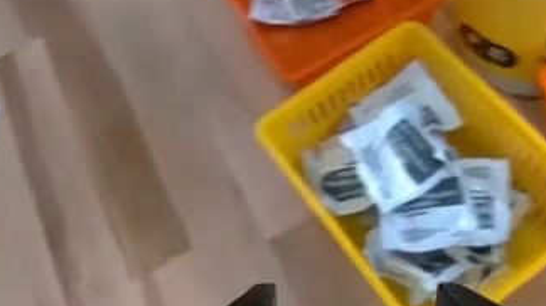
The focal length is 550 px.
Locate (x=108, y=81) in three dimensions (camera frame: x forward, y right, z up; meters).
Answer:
(0.422, -0.121, 0.052)

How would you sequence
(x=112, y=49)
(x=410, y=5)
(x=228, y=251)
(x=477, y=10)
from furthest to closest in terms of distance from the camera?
(x=112, y=49), (x=410, y=5), (x=228, y=251), (x=477, y=10)

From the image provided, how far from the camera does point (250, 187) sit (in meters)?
0.355

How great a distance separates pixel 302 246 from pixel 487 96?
137mm

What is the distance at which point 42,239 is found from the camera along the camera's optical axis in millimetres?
371

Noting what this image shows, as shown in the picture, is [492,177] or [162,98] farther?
[162,98]

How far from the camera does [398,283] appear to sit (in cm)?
27.9

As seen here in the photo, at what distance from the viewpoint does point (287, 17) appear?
400mm

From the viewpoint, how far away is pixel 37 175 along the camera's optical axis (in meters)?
0.397

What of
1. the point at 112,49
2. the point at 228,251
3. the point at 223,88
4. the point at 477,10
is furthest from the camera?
the point at 112,49

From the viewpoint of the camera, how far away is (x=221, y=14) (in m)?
0.428

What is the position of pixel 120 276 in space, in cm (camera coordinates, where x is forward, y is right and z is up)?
(34.6, -9.6, -7.9)

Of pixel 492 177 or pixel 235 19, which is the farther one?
pixel 235 19

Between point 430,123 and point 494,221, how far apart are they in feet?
0.217

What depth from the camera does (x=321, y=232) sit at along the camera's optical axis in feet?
1.084

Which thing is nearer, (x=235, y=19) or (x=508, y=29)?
(x=508, y=29)

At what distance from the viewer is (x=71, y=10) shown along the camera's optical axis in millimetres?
464

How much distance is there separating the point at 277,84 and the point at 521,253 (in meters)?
0.195

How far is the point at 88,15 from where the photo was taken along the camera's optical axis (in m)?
0.458

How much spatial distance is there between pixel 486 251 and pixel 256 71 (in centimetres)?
20.4

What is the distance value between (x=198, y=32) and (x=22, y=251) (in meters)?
0.200

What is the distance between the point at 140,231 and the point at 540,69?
0.264 m

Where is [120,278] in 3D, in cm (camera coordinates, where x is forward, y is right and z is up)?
(34.6, -9.6, -8.0)
